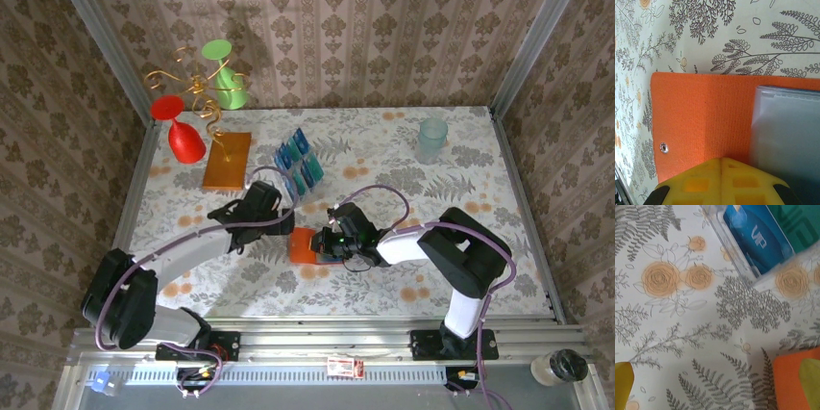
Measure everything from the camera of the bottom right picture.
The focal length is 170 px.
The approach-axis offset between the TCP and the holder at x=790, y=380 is 0.04 m.
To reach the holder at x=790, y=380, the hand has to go right.
